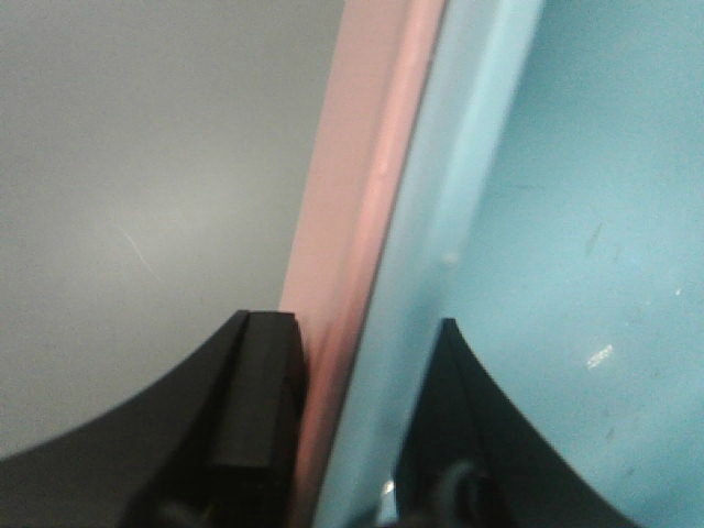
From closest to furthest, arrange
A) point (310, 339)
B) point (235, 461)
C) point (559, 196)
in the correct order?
point (235, 461)
point (310, 339)
point (559, 196)

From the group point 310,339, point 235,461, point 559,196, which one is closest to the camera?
point 235,461

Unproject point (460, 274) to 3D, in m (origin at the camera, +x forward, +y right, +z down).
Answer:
(0.224, 0.050, 0.014)

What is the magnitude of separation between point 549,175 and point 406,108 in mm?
136

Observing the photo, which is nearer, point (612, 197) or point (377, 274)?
point (377, 274)

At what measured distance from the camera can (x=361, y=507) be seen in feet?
0.270

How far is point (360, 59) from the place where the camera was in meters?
0.165

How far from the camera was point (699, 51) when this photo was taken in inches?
7.52

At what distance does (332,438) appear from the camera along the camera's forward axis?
87mm

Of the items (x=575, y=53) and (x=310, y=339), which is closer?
(x=310, y=339)

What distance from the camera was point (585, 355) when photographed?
21.3 cm

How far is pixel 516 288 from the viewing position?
0.660ft

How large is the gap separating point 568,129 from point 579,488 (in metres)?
0.174

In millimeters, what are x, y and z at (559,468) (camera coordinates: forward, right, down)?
(70, 28, 29)

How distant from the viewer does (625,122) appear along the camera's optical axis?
8.19 inches

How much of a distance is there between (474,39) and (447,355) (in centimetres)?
5.3

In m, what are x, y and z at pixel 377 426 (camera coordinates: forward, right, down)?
(0.082, 0.006, 0.028)

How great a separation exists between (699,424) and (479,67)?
8.74 inches

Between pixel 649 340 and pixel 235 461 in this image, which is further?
pixel 649 340

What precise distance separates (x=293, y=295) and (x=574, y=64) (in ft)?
0.513

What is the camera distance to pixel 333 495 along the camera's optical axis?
0.275 ft

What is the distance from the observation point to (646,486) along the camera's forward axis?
23.6 centimetres
